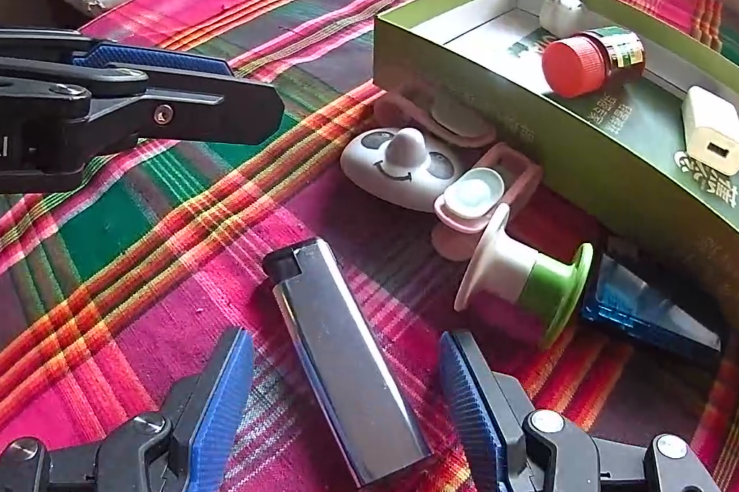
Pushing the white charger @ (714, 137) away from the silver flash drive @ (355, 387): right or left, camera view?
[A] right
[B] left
A

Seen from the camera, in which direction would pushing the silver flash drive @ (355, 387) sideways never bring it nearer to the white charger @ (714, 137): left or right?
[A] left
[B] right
A

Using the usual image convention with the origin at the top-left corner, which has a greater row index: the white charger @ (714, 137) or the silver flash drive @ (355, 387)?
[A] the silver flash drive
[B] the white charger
A

